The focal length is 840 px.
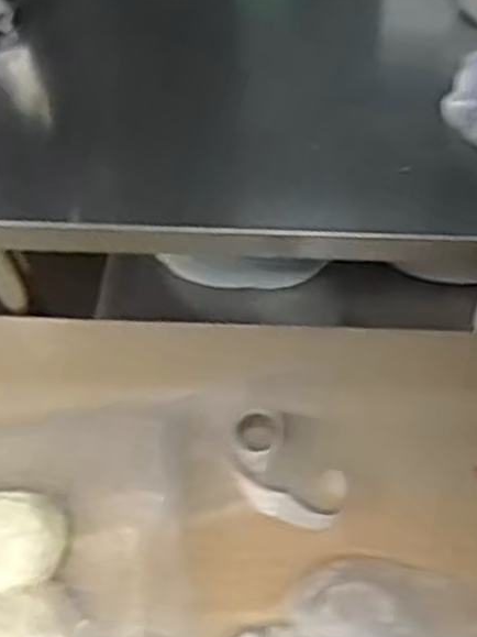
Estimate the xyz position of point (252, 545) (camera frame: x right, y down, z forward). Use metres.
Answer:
(0.013, 0.183, 0.688)

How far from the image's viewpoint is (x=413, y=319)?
0.964m

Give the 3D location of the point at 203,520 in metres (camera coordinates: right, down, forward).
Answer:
(-0.026, 0.164, 0.694)

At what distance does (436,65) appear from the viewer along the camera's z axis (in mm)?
749

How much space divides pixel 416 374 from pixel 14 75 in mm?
459

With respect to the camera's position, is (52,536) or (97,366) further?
(97,366)

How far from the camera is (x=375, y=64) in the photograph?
76.3 cm

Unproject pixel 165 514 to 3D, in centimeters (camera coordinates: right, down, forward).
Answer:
(-5.7, 15.8, 69.4)

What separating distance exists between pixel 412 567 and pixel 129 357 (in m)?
0.306

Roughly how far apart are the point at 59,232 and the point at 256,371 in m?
0.209

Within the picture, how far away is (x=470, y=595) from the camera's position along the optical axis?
0.636m

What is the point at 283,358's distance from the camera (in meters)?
0.757

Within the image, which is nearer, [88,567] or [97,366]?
[88,567]

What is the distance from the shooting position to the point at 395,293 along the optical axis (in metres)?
0.954

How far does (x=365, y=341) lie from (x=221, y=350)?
0.429 ft

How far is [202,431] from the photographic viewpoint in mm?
713

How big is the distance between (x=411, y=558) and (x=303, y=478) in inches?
4.24

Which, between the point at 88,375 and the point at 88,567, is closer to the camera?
the point at 88,567

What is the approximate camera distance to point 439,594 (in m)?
0.637

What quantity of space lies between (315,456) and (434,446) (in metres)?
0.102

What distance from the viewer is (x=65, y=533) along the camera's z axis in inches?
26.43
